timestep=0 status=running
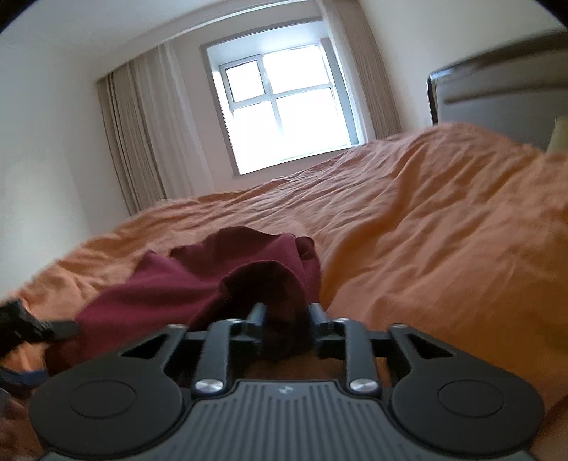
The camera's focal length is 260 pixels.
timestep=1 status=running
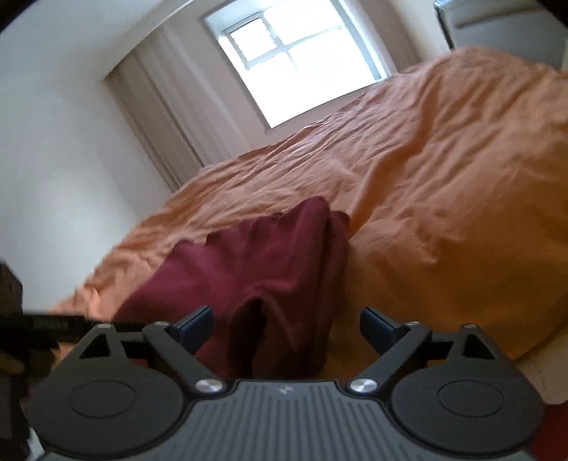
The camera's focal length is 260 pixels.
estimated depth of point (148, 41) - 2.04 m
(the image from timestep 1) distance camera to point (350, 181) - 0.34 m
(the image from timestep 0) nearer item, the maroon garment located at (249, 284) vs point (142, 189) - The maroon garment located at (249, 284)
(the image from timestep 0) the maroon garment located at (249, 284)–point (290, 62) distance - 3.67 m
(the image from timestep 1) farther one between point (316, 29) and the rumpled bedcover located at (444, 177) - Point (316, 29)
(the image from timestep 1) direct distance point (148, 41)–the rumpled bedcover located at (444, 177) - 3.43 m
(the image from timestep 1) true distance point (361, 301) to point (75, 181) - 2.52 m
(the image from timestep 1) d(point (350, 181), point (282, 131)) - 2.57 m
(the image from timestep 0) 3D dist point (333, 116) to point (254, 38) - 1.46 m
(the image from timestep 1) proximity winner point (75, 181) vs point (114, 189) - Point (75, 181)
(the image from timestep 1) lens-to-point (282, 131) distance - 2.65 m
